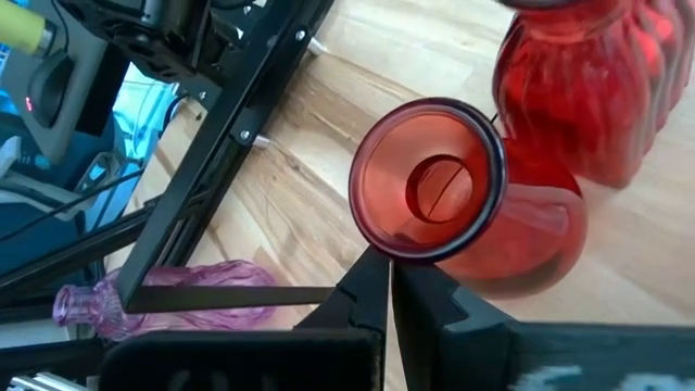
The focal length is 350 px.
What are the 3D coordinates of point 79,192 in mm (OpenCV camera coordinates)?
(-1227, -13, 1560)

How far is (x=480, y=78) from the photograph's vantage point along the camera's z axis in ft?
0.791

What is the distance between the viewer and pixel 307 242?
0.992 feet

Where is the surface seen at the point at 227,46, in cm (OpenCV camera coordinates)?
(-10.9, -12.9, 30.3)

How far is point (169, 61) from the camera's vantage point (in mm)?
266

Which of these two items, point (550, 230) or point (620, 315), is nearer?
point (550, 230)

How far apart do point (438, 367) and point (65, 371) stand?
0.464 meters

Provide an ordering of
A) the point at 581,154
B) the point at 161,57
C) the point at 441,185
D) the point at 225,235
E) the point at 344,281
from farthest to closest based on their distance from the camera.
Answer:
the point at 225,235 > the point at 161,57 > the point at 581,154 > the point at 441,185 > the point at 344,281

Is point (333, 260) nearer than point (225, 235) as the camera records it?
Yes

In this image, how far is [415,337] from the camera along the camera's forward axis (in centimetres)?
7.4

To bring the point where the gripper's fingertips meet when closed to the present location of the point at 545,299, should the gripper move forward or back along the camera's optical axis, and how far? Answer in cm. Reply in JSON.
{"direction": "forward", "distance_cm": 4.7}

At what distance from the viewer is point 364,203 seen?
9.6 centimetres

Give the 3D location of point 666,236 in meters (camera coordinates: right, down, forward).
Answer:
(0.123, 0.016, 0.138)

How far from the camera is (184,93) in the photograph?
0.456 meters

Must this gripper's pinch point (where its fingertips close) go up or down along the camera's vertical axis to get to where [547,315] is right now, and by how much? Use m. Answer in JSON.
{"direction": "down", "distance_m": 0.035}

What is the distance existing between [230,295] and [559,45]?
0.133 m

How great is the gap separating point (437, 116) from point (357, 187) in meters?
0.028

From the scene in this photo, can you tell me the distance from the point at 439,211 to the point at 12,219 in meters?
2.183

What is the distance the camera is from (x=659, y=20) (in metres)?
0.093

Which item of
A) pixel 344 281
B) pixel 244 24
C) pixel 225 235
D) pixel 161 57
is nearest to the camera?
pixel 344 281

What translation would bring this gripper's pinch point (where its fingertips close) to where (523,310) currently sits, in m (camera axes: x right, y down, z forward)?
(0.067, 0.034, 0.051)

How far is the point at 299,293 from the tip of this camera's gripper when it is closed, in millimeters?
67

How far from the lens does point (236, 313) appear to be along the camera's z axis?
279 millimetres

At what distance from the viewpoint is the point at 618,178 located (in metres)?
0.139

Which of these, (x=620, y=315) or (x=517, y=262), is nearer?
(x=517, y=262)

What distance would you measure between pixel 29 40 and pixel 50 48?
0.207ft

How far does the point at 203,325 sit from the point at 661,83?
294 mm
